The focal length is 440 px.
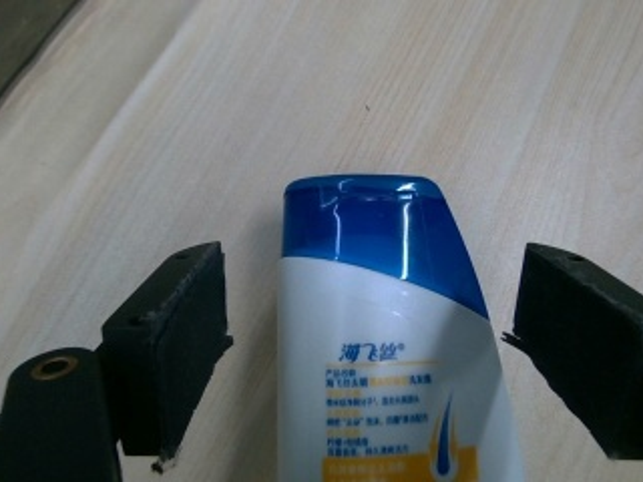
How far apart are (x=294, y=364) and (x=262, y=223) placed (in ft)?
0.17

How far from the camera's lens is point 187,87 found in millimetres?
147

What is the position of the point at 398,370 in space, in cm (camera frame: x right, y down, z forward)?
(1.7, 2.8, 9.5)

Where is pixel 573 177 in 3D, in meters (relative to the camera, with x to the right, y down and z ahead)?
(0.087, -0.022, 0.147)

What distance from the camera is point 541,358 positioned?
8.7cm

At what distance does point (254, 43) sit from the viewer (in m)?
0.15

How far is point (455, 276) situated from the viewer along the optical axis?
10.4cm

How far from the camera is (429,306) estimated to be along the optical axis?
0.325ft

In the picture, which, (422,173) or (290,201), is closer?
(290,201)

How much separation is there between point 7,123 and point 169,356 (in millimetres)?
119

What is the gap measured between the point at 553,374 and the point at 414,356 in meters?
0.03

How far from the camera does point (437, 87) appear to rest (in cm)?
15.2

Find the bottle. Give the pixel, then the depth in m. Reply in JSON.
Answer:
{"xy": [390, 332], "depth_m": 0.096}

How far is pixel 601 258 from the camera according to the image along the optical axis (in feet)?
0.47

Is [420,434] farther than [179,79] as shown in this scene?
No

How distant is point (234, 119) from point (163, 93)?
0.03 metres

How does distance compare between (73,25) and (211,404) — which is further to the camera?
(73,25)

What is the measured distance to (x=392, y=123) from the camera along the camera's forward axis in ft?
0.49
